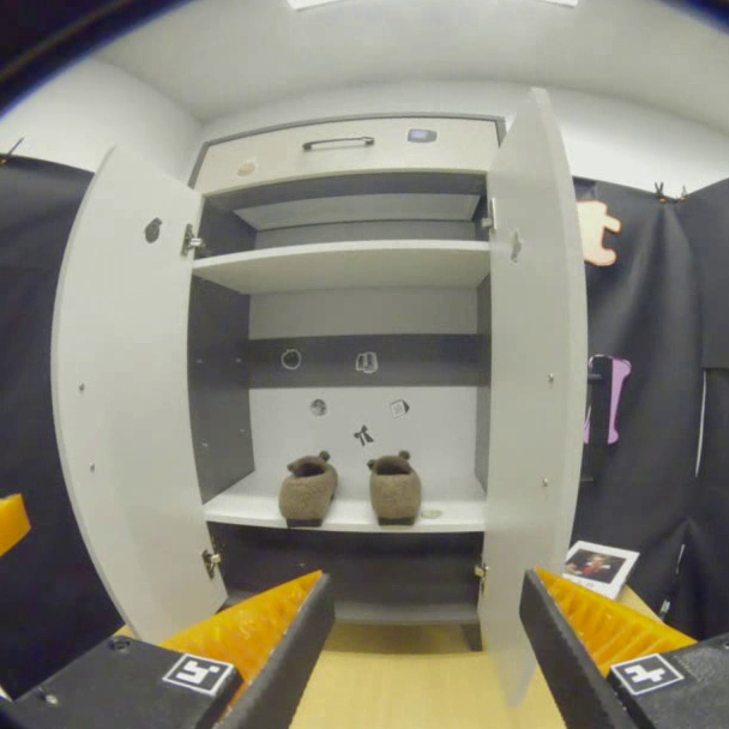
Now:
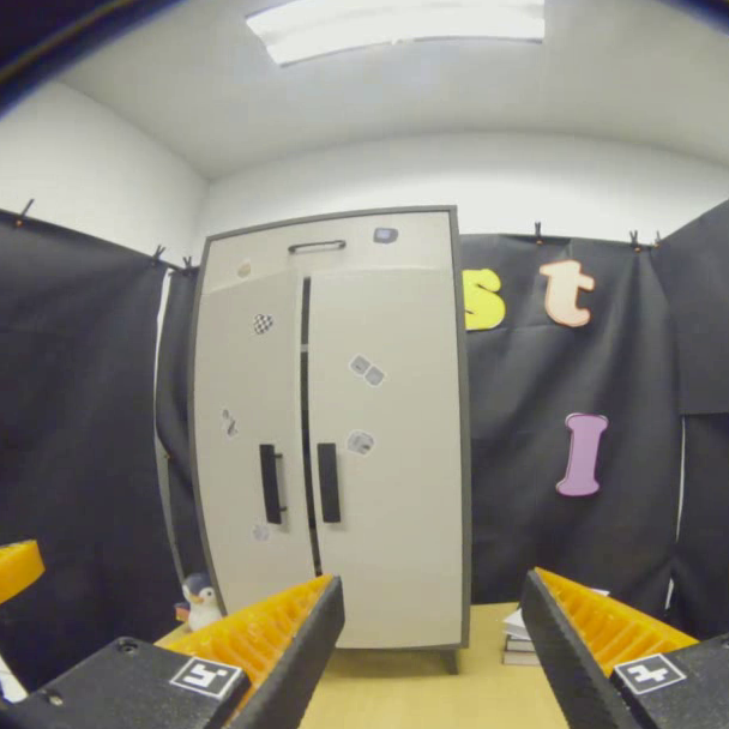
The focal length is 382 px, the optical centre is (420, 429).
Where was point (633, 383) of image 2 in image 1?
[656, 330]
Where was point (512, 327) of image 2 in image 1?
hidden
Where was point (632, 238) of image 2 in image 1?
[658, 189]
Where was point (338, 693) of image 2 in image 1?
[353, 672]
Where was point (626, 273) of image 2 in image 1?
[651, 222]
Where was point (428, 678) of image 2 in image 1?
[449, 654]
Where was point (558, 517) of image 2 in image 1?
hidden
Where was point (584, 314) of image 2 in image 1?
[610, 255]
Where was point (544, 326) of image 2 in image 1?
hidden
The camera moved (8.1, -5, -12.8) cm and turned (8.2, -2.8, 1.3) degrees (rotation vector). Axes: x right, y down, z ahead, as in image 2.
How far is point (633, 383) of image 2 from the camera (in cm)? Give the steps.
Match in image 1: (656, 330)
Lens distortion: too large to triangulate
Estimated depth ≈ 118.1 cm
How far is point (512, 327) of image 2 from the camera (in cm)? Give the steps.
Match in image 1: hidden, so can't triangulate
Estimated depth ≈ 123.2 cm
